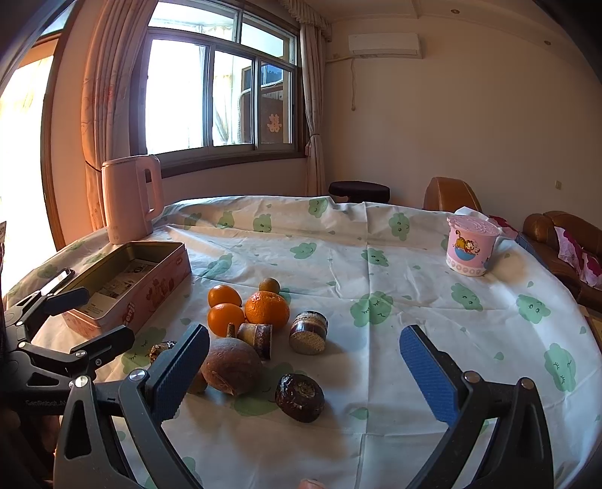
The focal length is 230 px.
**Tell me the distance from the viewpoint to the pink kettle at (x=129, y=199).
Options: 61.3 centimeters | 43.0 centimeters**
43.0 centimeters

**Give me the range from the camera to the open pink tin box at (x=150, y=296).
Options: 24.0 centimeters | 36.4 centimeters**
24.0 centimeters

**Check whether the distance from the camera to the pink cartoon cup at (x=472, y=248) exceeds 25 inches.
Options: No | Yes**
No

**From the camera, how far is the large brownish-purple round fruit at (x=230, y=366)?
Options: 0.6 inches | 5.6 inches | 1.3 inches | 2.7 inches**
5.6 inches

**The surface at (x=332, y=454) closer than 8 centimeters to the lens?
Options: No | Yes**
No

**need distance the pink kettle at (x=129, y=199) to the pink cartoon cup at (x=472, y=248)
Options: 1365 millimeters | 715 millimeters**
715 millimeters

